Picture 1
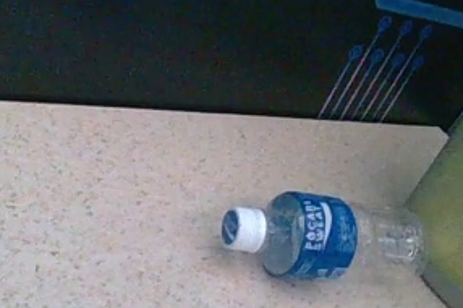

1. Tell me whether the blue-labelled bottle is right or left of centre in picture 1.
right
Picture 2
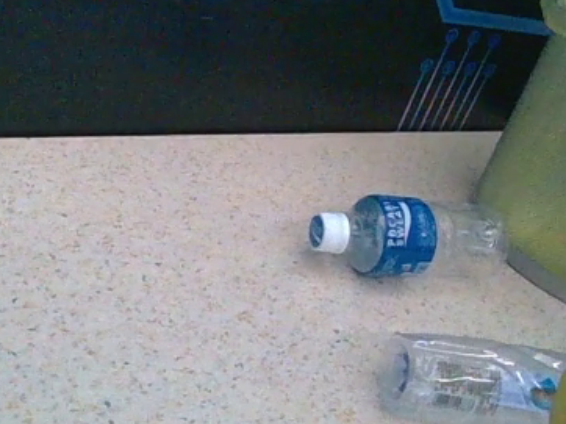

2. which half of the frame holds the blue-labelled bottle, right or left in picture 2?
right
